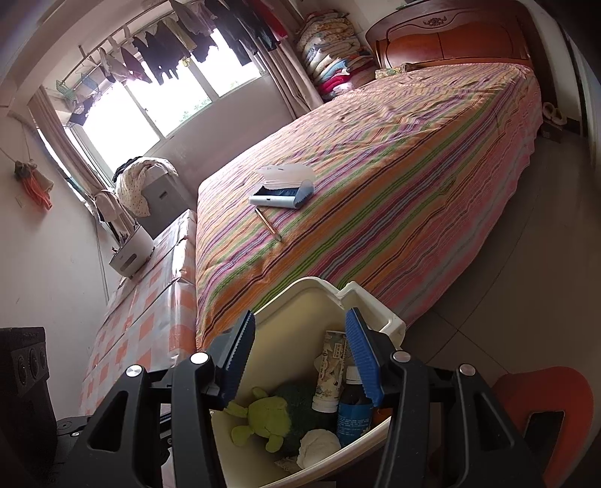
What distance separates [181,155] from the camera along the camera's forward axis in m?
2.224

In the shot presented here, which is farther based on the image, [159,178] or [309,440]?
[159,178]

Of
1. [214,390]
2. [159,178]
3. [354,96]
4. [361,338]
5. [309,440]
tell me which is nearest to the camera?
[214,390]

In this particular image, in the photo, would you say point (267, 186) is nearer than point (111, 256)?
Yes

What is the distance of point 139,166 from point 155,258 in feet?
5.237

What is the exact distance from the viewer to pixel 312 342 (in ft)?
0.906

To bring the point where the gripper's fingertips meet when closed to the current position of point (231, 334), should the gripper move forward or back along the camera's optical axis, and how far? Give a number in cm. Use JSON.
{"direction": "back", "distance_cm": 3.3}

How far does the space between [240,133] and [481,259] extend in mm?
2666

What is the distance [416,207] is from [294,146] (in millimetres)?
508

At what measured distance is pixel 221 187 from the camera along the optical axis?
0.854 meters

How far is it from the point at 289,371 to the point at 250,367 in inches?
2.32

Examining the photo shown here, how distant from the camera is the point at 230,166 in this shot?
1.174 metres

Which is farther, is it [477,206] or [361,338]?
[477,206]

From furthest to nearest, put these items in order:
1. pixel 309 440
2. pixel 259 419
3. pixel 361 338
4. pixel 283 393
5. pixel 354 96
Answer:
pixel 354 96 > pixel 283 393 > pixel 259 419 > pixel 309 440 > pixel 361 338

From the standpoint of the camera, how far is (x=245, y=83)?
2.150 m

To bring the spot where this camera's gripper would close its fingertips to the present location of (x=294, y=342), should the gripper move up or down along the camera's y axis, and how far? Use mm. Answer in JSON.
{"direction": "down", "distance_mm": 69}

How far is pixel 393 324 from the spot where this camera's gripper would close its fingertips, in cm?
7.2

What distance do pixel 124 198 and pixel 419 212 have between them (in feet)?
7.350

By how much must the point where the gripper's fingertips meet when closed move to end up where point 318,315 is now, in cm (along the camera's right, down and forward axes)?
(1.9, 3.1, 12.5)

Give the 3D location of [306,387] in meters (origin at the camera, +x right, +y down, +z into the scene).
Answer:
(0.008, 0.177, 0.274)

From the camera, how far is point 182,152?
2.216 m

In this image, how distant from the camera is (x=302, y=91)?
7.185 feet

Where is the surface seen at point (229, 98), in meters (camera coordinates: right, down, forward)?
(-0.831, -1.840, 2.165)

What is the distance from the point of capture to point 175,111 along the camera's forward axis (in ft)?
6.584

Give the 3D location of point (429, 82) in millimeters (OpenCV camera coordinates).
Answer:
(616, -832, 740)

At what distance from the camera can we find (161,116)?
1.952 m

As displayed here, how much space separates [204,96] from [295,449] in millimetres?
3035
